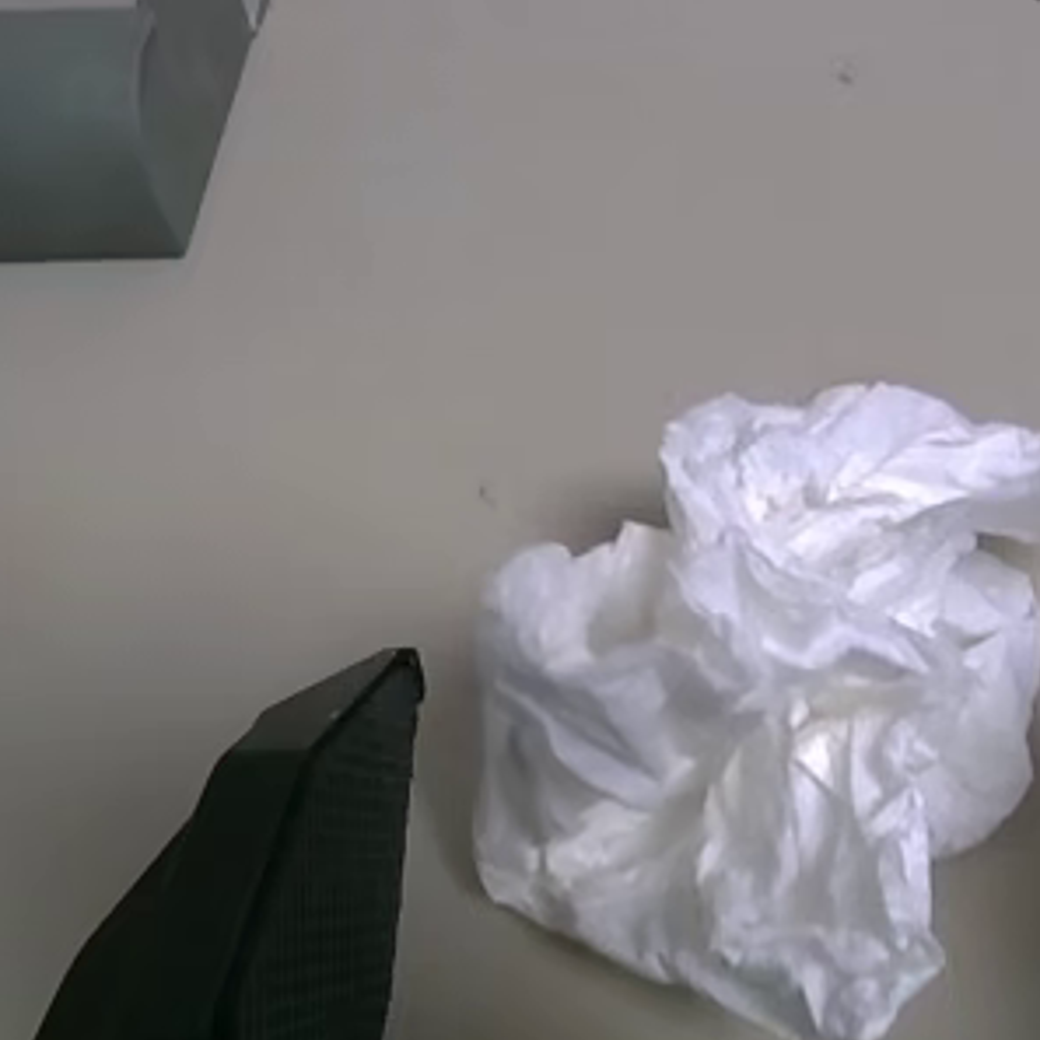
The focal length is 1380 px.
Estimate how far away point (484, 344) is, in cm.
18.0
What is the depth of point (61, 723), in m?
0.145
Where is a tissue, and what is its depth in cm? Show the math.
Location: (775, 698)
Edges: (626, 963), (899, 388)
Apparent span = sqrt((899 - 626)^2 + (963 - 388)^2) = 637 px
Real span: about 6.2 cm
Distance from the camera = focal length * real span / apparent span = 1380 * 6.2 / 637 = 13.4 cm
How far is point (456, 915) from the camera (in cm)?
13.2
